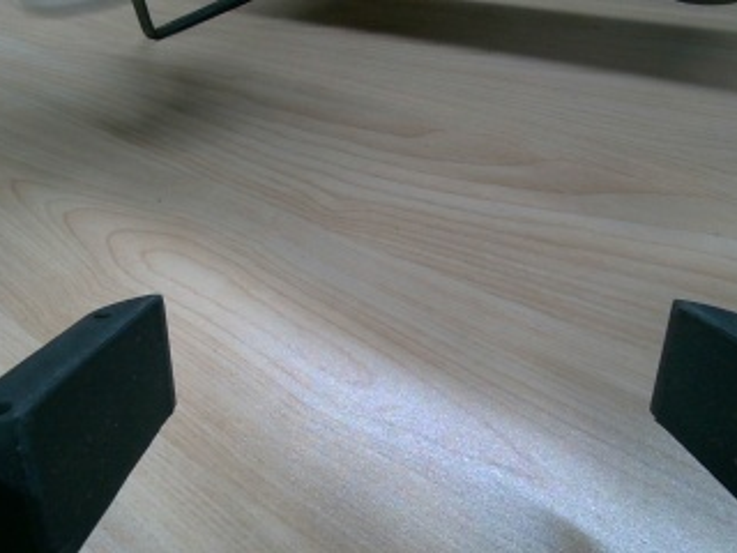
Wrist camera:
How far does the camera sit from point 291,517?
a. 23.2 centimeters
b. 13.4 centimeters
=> b.
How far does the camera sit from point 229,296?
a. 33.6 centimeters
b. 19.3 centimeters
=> b.
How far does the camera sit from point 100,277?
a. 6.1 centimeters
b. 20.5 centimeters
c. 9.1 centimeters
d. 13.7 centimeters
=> b.
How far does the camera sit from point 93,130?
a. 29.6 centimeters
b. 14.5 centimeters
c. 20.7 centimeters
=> a.
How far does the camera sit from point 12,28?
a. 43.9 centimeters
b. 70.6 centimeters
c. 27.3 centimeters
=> a.
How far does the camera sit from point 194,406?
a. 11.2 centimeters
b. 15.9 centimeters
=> b.
